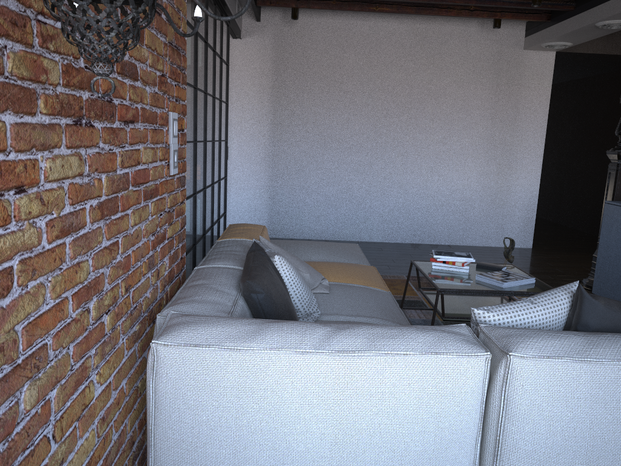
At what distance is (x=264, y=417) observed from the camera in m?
1.58

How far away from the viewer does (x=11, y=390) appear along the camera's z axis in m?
1.02

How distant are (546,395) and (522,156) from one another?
5.63 meters

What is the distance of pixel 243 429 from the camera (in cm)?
158

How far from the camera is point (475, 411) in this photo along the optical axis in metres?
1.63

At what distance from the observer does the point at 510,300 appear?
13.2 ft

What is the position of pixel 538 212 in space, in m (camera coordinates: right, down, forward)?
(4.27, -0.46, 10.06)

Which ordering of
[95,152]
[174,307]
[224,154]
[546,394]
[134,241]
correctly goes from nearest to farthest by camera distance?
[95,152] → [546,394] → [134,241] → [174,307] → [224,154]

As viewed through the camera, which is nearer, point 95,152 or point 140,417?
point 95,152

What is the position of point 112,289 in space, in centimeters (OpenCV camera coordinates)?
(-58, 15, 158)

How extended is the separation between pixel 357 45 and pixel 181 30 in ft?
14.4

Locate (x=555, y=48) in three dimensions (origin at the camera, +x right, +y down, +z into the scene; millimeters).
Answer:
(2794, -2141, 6141)

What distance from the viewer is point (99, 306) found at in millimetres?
1473

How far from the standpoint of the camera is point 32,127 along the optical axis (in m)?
1.06

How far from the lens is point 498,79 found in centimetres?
651

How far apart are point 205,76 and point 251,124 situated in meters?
2.37

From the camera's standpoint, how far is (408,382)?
5.23 feet

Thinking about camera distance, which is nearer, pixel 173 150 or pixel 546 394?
pixel 546 394

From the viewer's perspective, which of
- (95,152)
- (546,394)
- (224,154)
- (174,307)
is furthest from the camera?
(224,154)

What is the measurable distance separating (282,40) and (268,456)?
563 centimetres

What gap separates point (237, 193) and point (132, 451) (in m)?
4.98

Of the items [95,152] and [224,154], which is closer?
[95,152]

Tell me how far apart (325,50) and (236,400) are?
5539 millimetres
